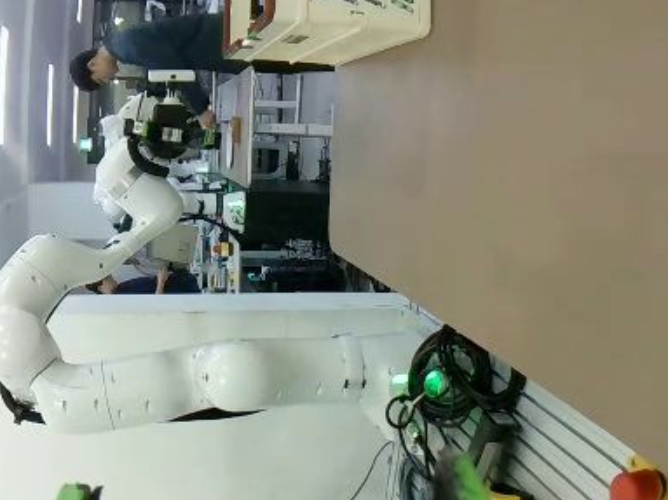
Query: Where along the depth axis is the spot at pixel x=375, y=457, counting from the camera?
Result: Roughly 1992 mm.
Query: Under 190 mm from the camera, the red stop button at pixel x=637, y=493?
Result: no
Query: Quick one: the spot at pixel x=234, y=33 nearer the lens than the spot at pixel x=75, y=147?
Result: yes
Query: In this picture, how far from the camera is the spot at pixel x=557, y=459?
Result: Maybe 715 mm.
Query: Which is nearer to the camera, would you say: the spot at pixel x=592, y=274 or the spot at pixel x=374, y=466?
Result: The spot at pixel x=592, y=274, it seems.
Query: The spot at pixel x=349, y=148 — depth?
Result: Around 1058 mm.
